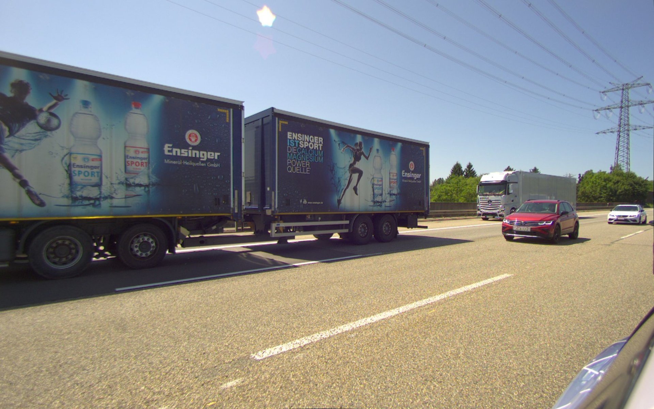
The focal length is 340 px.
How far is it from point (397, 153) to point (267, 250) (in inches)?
241

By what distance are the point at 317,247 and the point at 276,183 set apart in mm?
2467

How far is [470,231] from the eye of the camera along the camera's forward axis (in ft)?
55.2

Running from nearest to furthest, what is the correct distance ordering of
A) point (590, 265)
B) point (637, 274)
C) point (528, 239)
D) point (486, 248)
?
1. point (637, 274)
2. point (590, 265)
3. point (486, 248)
4. point (528, 239)

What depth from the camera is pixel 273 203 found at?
364 inches

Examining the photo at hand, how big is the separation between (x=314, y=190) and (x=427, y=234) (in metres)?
7.36

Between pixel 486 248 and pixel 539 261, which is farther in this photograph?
pixel 486 248

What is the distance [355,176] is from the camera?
11374 mm

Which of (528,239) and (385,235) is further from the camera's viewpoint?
(528,239)

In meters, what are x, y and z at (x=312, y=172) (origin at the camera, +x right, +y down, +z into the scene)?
(-0.29, -0.82, 10.18)

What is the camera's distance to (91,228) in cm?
725

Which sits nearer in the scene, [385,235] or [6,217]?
[6,217]

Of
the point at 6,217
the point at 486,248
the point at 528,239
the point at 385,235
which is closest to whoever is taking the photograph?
the point at 6,217

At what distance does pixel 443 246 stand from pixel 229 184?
7.20m

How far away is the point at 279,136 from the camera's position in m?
9.44

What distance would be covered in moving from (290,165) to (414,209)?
606cm

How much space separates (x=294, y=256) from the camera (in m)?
9.03

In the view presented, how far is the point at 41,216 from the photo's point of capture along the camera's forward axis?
6130 millimetres

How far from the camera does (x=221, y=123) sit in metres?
8.39

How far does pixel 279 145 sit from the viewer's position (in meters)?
9.45

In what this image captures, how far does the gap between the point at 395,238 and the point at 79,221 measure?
1035 centimetres

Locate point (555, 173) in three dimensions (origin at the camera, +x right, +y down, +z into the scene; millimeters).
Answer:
(22055, -2441, 32088)

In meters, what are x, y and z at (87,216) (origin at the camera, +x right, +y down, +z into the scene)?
(-4.58, 0.31, 6.58)
